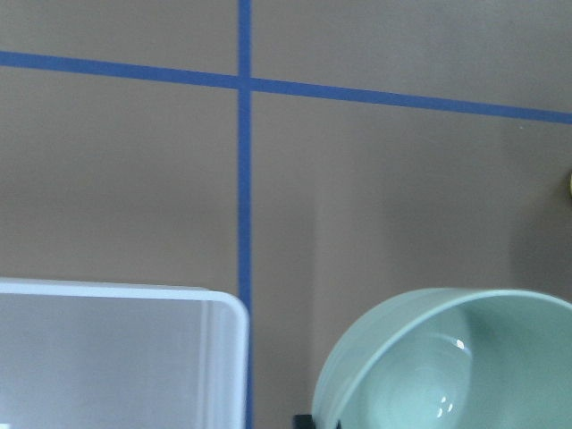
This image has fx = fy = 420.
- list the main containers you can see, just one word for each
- bowl, tray
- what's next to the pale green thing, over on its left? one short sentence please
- a white tray-like container is to the left of the pale green bowl.
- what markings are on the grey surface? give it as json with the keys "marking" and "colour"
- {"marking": "crossing lines", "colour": "blue"}
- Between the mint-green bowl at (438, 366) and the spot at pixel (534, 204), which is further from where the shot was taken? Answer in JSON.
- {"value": "spot at pixel (534, 204)"}
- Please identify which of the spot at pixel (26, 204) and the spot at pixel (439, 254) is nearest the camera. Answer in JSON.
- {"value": "spot at pixel (26, 204)"}
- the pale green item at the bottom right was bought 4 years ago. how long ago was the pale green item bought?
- 4 years ago
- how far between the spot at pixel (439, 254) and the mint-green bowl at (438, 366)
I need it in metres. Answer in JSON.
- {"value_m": 0.157}
